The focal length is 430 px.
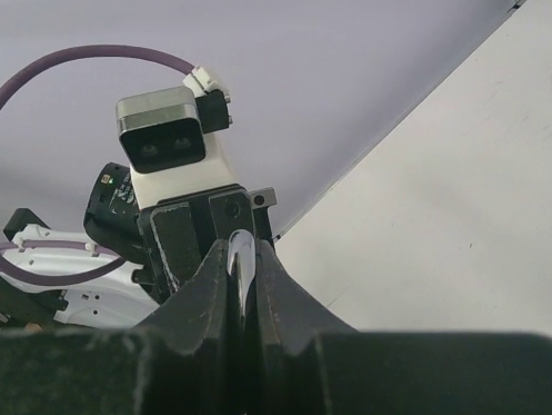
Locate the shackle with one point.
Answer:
(242, 258)

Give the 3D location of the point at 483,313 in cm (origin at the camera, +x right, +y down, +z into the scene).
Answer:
(24.0, 12.2, 52.0)

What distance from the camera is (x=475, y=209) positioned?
600 millimetres

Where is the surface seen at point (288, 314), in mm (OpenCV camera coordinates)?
(2, 20, 83)

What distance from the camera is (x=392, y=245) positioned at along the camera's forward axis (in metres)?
0.662

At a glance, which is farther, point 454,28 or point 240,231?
point 454,28

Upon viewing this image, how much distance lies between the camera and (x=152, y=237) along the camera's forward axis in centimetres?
23.2

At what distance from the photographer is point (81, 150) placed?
712 millimetres

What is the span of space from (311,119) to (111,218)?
59.1cm

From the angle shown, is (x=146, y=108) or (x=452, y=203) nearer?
(x=146, y=108)

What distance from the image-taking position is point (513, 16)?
29.89 inches

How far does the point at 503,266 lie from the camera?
21.00 inches

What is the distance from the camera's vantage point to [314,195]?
92.7 cm

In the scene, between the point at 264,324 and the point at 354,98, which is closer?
the point at 264,324

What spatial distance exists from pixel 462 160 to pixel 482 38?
0.339 metres

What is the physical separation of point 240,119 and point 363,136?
0.862 feet

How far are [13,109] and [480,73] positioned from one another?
75.9 centimetres

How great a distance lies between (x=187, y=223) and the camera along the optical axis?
22.5 cm
